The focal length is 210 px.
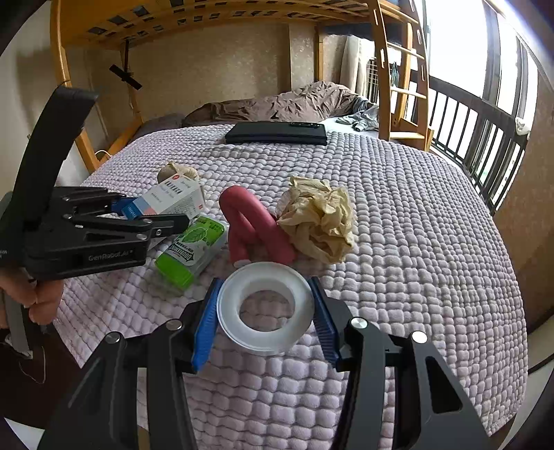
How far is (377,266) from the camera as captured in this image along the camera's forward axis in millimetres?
151

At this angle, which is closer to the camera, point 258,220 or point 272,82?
point 258,220

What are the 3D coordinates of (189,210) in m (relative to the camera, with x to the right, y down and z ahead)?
(-0.069, -0.020, 0.185)

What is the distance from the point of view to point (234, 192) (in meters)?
0.140

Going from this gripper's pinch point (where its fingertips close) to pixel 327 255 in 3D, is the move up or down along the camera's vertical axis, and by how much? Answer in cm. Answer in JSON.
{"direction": "up", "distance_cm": 2.2}

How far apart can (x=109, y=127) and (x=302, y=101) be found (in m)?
2.039

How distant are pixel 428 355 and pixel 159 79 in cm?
245.8

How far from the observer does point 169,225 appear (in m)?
0.160

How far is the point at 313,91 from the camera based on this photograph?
1741 mm

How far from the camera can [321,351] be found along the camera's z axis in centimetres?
11.3

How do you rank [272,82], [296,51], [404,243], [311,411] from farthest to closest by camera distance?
1. [272,82]
2. [296,51]
3. [404,243]
4. [311,411]

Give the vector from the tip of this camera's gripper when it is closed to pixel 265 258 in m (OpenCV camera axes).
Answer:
(-0.002, -0.017, 0.033)

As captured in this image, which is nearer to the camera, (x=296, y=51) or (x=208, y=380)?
(x=208, y=380)

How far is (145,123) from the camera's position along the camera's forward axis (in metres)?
1.655

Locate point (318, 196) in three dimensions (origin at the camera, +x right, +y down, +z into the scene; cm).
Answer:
(3.4, -2.3, 13.3)

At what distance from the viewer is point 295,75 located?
1.883 meters

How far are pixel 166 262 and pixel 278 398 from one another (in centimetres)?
12.1

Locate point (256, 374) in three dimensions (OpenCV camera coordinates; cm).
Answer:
(-0.6, 8.4, 10.6)

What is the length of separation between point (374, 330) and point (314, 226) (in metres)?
0.076

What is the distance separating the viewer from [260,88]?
6.668 ft

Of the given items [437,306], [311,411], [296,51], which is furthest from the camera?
[296,51]

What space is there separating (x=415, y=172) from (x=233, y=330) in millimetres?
303

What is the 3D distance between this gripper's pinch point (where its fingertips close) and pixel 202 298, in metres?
0.050

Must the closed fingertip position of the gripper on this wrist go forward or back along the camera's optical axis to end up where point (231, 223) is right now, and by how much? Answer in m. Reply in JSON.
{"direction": "forward", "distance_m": 0.024}

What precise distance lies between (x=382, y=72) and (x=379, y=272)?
115.9 cm

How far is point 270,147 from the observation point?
289mm
